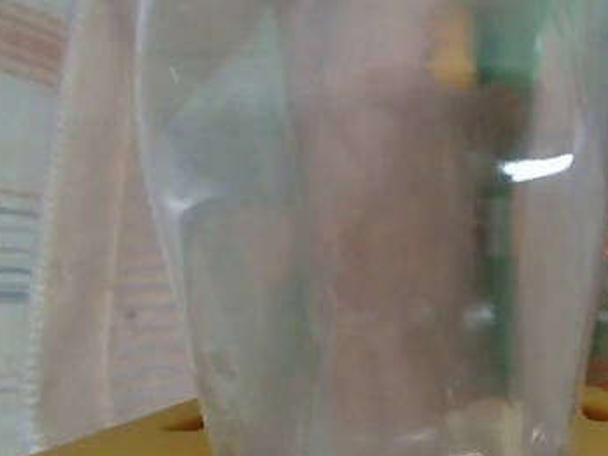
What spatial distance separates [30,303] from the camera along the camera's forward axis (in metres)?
0.329

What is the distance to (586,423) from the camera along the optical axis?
0.076 metres

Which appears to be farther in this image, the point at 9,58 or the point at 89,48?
the point at 89,48

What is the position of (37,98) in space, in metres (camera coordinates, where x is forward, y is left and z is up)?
(0.332, 0.124, 0.061)

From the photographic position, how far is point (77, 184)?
0.351 m

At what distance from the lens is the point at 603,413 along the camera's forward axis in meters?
0.079

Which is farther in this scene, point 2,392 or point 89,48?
point 89,48

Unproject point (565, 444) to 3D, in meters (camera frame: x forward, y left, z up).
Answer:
(0.073, -0.028, -0.023)

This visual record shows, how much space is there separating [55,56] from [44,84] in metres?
0.016

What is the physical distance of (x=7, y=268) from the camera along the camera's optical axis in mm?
320

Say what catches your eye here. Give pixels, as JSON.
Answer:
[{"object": "clear plastic bottle", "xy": [376, 186]}]

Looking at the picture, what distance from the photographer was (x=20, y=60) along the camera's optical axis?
32.4cm

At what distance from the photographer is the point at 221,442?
7.6 centimetres

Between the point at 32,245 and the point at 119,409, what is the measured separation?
9.9 cm

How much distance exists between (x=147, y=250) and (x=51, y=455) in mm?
315

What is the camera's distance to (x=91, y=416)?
356mm
